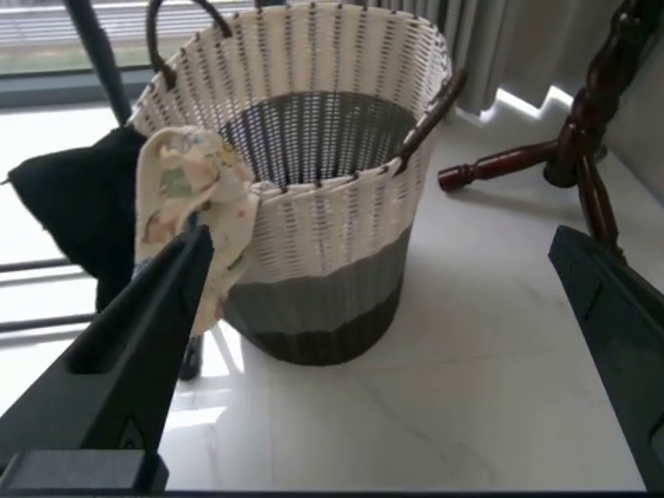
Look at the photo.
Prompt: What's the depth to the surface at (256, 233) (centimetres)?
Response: 46.2cm

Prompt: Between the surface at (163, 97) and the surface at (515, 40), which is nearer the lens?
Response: the surface at (163, 97)

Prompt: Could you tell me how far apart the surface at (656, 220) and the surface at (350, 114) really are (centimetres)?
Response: 75.8cm

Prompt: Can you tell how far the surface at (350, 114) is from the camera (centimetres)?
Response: 80.9cm

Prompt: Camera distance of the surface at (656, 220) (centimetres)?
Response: 99.7cm

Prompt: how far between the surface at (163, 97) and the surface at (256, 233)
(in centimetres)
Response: 23.1cm

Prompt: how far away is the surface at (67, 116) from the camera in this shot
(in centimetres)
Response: 125.9cm

